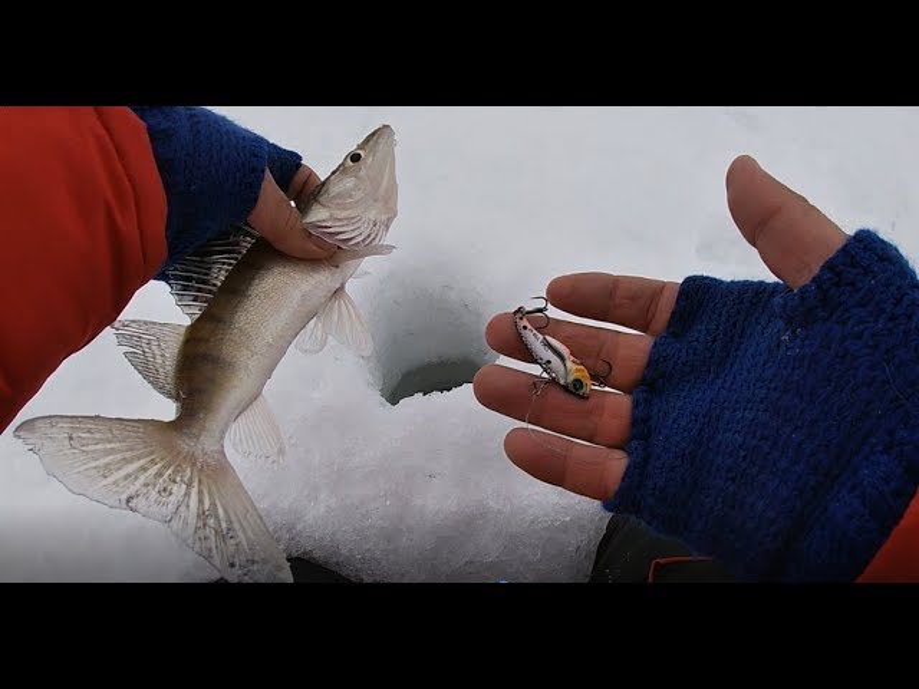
<question>The fishing lure at (554, 355) is how far from the camera? Report lengths in inches. Spell it out.</question>
<answer>sixteen inches</answer>
<question>How far is the walleye fish at (230, 371) from me, looking through this camera? Report lengths in inches. Spell it out.</question>
<answer>sixteen inches</answer>
<question>Checking: how far is pixel (161, 455) from my camera right now? Report lengths in inches. Spell it out.</question>
<answer>fifteen inches</answer>
<question>More than 13 inches between the camera and pixel (468, 214)? True or false?</question>
<answer>true</answer>
<question>I need the actual distance from the fishing lure at (554, 355) to the walleye fish at (230, 371), not the on-screen one. Report lengths in inches. Spell it out.</question>
<answer>five inches</answer>
<question>How far is pixel (468, 214) from pixel (161, 455)? Report lengths in inches. Spell it out.</question>
<answer>ten inches</answer>
